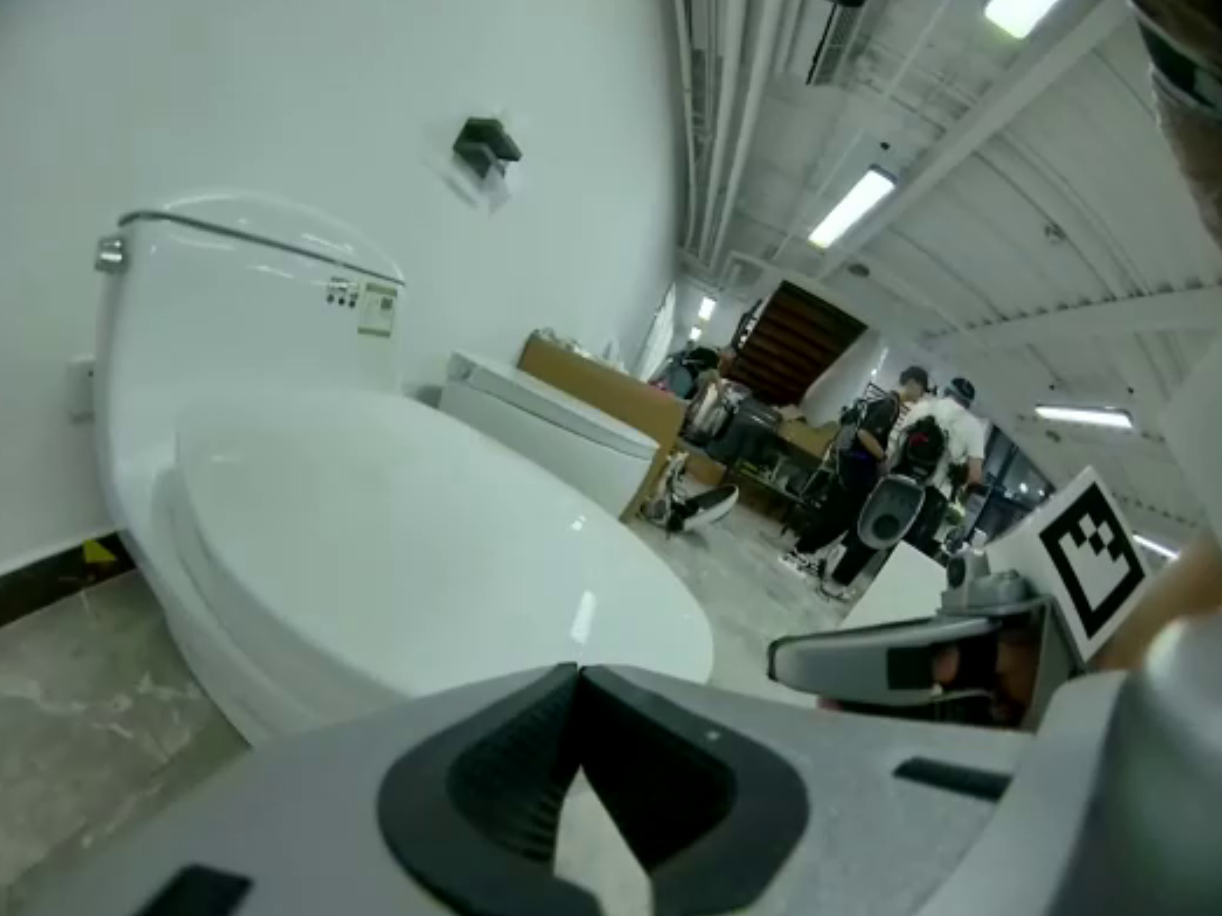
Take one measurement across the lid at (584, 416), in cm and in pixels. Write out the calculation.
True span ≈ 63.9 cm
Opposite edges: (452, 360), (656, 447)
Apparent span = sqrt((656 - 452)^2 + (447 - 360)^2) = 222 px
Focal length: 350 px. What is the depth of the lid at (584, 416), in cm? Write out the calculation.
Distance from the camera = focal length * true span / apparent span = 350 * 63.9 / 222 = 100.7 cm
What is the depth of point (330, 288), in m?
0.35
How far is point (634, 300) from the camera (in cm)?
302.3
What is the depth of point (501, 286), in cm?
118.0
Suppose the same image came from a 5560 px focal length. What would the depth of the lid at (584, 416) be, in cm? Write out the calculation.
Distance from the camera = focal length * true span / apparent span = 5560 * 63.9 / 222 = 1600.4 cm
